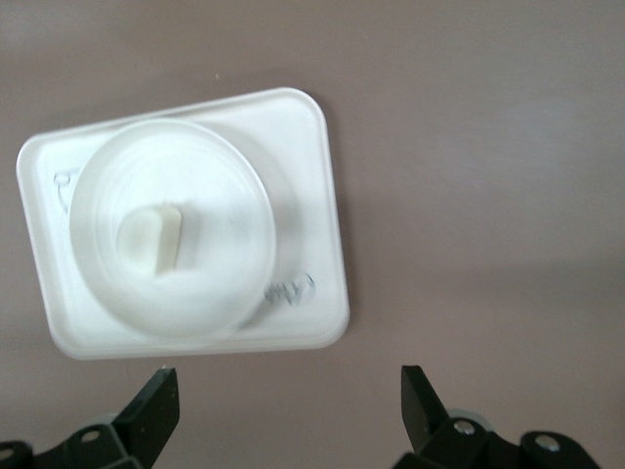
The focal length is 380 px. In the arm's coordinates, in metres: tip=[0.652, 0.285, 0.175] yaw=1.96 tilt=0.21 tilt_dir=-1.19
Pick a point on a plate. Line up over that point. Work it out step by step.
Plate: pixel (226, 294)
Going straight down, the gripper lands at: (340, 282)
Error right in the image ~ -0.107 m
Error up in the image ~ -0.014 m
Image right, in the arm's axes = (cos(yaw), sin(yaw)) = (cos(1.96), sin(1.96)) = (-0.379, 0.925)
Image up, in the arm's axes = (-sin(yaw), cos(yaw)) = (-0.925, -0.379)
Move = error right * image right + error up * image up = -0.107 * (-0.379, 0.925) + (-0.014) * (-0.925, -0.379) = (0.054, -0.094) m
Target = tip + move = (0.652, 0.285) + (0.054, -0.094) = (0.706, 0.191) m
Length of the move = sqrt(0.054**2 + (-0.094)**2) = 0.108 m
Already lined up (within 0.02 m)? 0.108 >= 0.02, so no
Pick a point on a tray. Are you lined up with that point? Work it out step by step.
Tray: pixel (304, 128)
Going straight down, the gripper lands at: (340, 282)
Error right in the image ~ -0.029 m
Error up in the image ~ 0.131 m
Image right, in the arm's axes = (cos(yaw), sin(yaw)) = (cos(1.96), sin(1.96)) = (-0.379, 0.925)
Image up, in the arm's axes = (-sin(yaw), cos(yaw)) = (-0.925, -0.379)
Move = error right * image right + error up * image up = -0.029 * (-0.379, 0.925) + 0.131 * (-0.925, -0.379) = (-0.110, -0.076) m
Target = tip + move = (0.652, 0.285) + (-0.110, -0.076) = (0.542, 0.209) m
Length of the move = sqrt((-0.110)**2 + (-0.076)**2) = 0.134 m
Lined up (within 0.02 m)? 0.134 >= 0.02, so no
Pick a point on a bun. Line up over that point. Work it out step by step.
Bun: pixel (151, 237)
Going straight down, the gripper lands at: (340, 282)
Error right in the image ~ -0.152 m
Error up in the image ~ 0.043 m
Image right, in the arm's axes = (cos(yaw), sin(yaw)) = (cos(1.96), sin(1.96)) = (-0.379, 0.925)
Image up, in the arm's axes = (-sin(yaw), cos(yaw)) = (-0.925, -0.379)
Move = error right * image right + error up * image up = -0.152 * (-0.379, 0.925) + 0.043 * (-0.925, -0.379) = (0.018, -0.157) m
Target = tip + move = (0.652, 0.285) + (0.018, -0.157) = (0.670, 0.128) m
Length of the move = sqrt(0.018**2 + (-0.157)**2) = 0.158 m
Already lined up (within 0.02 m)? 0.158 >= 0.02, so no
